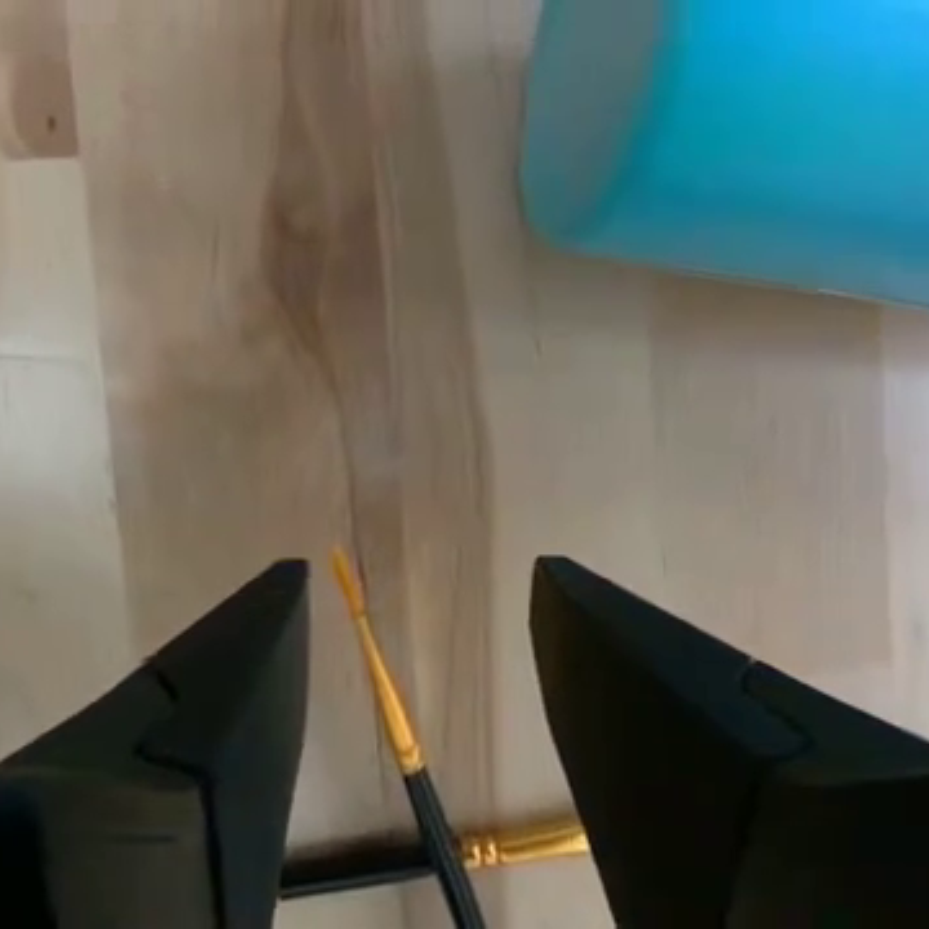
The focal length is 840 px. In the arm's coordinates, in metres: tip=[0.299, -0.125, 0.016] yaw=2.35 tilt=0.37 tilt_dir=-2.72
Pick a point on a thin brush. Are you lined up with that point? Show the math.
Thin brush: at (383, 677)
Where the gripper would land: (403, 572)
Error right in the image ≈ -0.004 m
Error up in the image ≈ -0.017 m
Image right, in the arm's axes = (cos(yaw), sin(yaw)) = (cos(2.35), sin(2.35)) = (-0.703, 0.711)
Image up, in the arm's axes = (-sin(yaw), cos(yaw)) = (-0.711, -0.703)
Move = error right × image right + error up × image up = -0.004 × (-0.703, 0.711) + (-0.017) × (-0.711, -0.703) = (0.015, 0.009) m
Target = tip + move = (0.299, -0.125) + (0.015, 0.009) = (0.314, -0.116) m
Length of the move = √(0.015² + 0.009²) = 0.017 m
Lined up (within 0.02 m)? 0.017 < 0.02, so yes
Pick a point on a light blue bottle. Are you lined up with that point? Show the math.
Light blue bottle: at (855, 143)
Where the gripper would land: (403, 572)
Error right in the image ≈ 0.042 m
Error up in the image ≈ 0.054 m
Image right, in the arm's axes = (cos(yaw), sin(yaw)) = (cos(2.35), sin(2.35)) = (-0.703, 0.711)
Image up, in the arm's axes = (-sin(yaw), cos(yaw)) = (-0.711, -0.703)
Move = error right × image right + error up × image up = 0.042 × (-0.703, 0.711) + 0.054 × (-0.711, -0.703) = (-0.068, -0.008) m
Target = tip + move = (0.299, -0.125) + (-0.068, -0.008) = (0.231, -0.133) m
Length of the move = √((-0.068)² + (-0.008)²) = 0.068 m
Lined up (within 0.02 m)? 0.068 ≥ 0.02, so no
